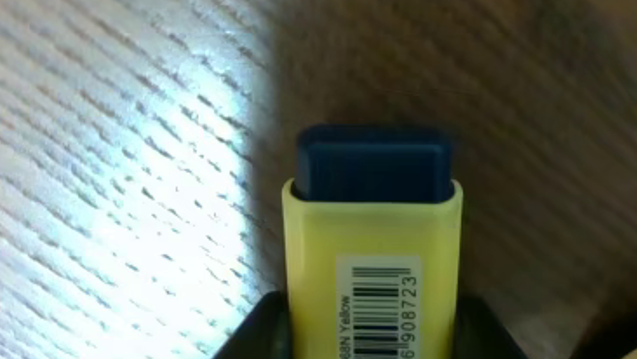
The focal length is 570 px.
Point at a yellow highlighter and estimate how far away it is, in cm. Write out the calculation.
Position in the image: (373, 196)
Edge pixels: (288, 281), (456, 281)
Apparent size = 456 - 288 = 168 px
Physical size ~ 2.4 cm
Distance from the camera = focal length * physical size / apparent size = 570 * 2.4 / 168 = 8.1 cm
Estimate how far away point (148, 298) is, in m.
0.099
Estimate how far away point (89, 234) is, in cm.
9.6
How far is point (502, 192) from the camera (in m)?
0.090
